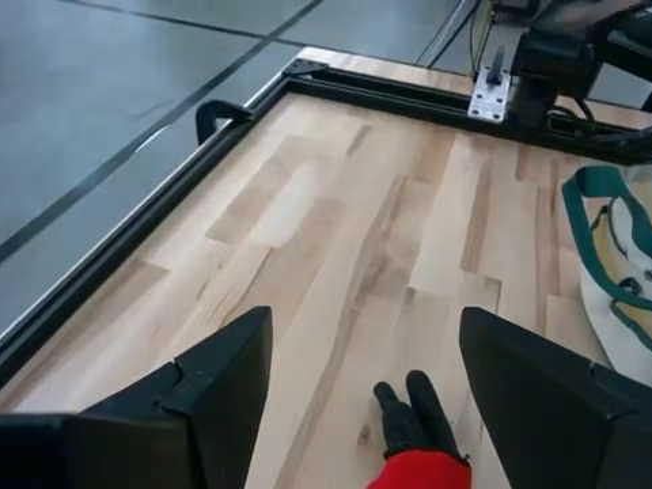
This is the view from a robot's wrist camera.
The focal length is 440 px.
- How far does the point at (404, 29) lie from the point of view of this shot? Roughly is fine. Write numbers in words.
- Three hundred forty-one centimetres
- Estimate, in the real 3D scene, the distance from the point at (205, 75) to the point at (404, 29). Roughly is fine. Write numbers in words.
- One hundred sixty-two centimetres
- Find the real distance, not the image one, between the point at (227, 121) and the point at (417, 55). Roughly is fine. Write numbers in words.
- Two hundred eighty-four centimetres
- Is the point at (205, 75) or is the point at (614, 393) the farther one from the camera?
- The point at (205, 75)
- Determine whether the point at (227, 121) or the point at (389, 238) is closer to the camera.
- The point at (389, 238)
- What's the range from the camera to the point at (417, 55)? Roughly is fine. Write numbers in words.
- Three hundred eight centimetres
